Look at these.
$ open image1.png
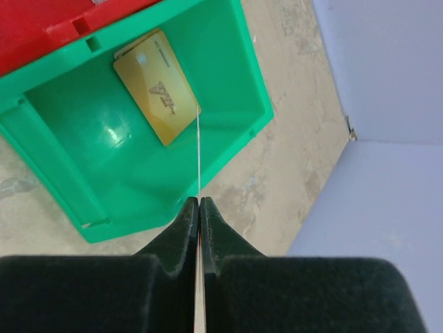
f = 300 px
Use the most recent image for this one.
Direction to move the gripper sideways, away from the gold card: right.
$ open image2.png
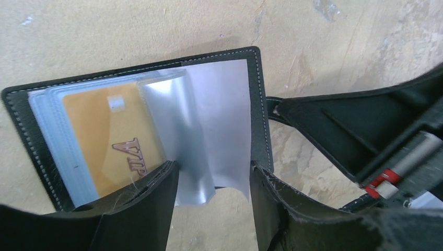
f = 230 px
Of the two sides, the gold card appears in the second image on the left.
